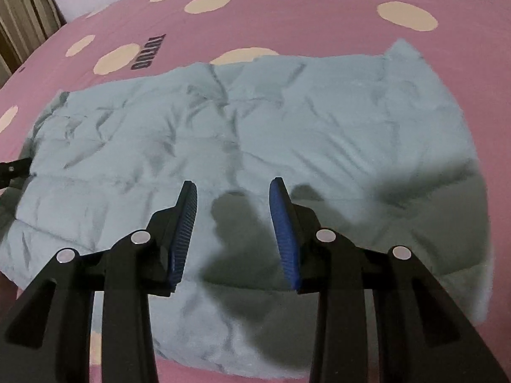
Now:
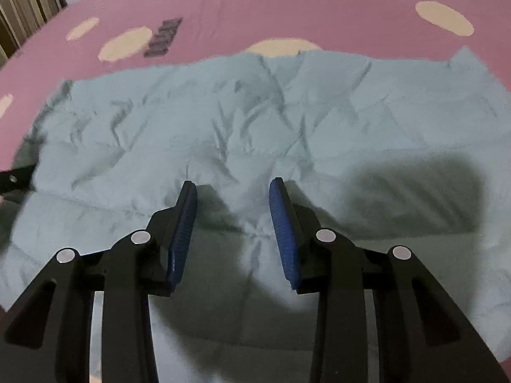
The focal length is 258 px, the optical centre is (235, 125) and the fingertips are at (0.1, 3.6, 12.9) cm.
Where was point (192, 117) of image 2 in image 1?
[153, 114]
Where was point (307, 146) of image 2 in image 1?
[236, 131]
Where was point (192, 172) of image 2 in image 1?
[146, 154]
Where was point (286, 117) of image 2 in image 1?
[223, 111]
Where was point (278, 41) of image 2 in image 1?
[242, 50]
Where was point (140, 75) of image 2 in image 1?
[123, 85]
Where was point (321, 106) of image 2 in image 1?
[255, 100]
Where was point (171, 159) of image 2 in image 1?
[136, 145]
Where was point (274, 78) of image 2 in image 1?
[218, 81]
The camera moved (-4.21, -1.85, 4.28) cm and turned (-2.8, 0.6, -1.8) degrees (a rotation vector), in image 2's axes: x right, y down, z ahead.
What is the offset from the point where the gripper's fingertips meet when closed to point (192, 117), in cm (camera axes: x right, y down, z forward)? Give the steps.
Match in image 1: (153, 114)
Lens distortion: small
With the camera's turn undone = (153, 114) rotated by (2.8, -0.6, 1.8) degrees = (150, 99)
Disparity in x = 150 - 192 = -42 px
Pixels from centre = 150 - 235 = -85 px
Depth = (focal length × move right - pixels from centre × move ahead) / disparity = (258 × (-4.21) - (-85) × 4.28) / (-42) = (-1086.18 - (-363.8)) / (-42) = -722.38 / (-42) = 17.2 cm
Right of the camera = (x - centre x) × depth / focal length = (192 - 235) × 17.2 / 258 = -2.9 cm
Down from the camera = (y - centre y) × depth / focal length = (117 - 125) × 17.2 / 258 = -0.5 cm
From the fingertips = (right, down, depth) - fingertips = (-2.9, -0.5, 17.2) - (0.1, 3.6, 12.9) = (-3.0, -4.1, 4.3) cm
Between the fingers? no
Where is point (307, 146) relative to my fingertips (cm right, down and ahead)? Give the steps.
Match in image 1: (236, 131)
Lens distortion: small
With the camera's turn undone = (236, 131) rotated by (2.8, -0.6, 1.8) degrees = (233, 118)
Disparity in x = 233 - 307 = -74 px
Pixels from centre = 233 - 235 = -2 px
Depth = (focal length × move right - pixels from centre × move ahead) / disparity = (258 × (-4.21) - (-2) × 4.28) / (-74) = (-1086.18 - (-8.56)) / (-74) = -1077.62 / (-74) = 14.6 cm
Right of the camera = (x - centre x) × depth / focal length = (307 - 235) × 14.6 / 258 = 4.1 cm
Down from the camera = (y - centre y) × depth / focal length = (146 - 125) × 14.6 / 258 = 1.2 cm
From the fingertips = (right, down, depth) - fingertips = (4.1, 1.2, 14.6) - (0.1, 3.6, 12.9) = (4.0, -2.4, 1.7) cm
Between the fingers? no
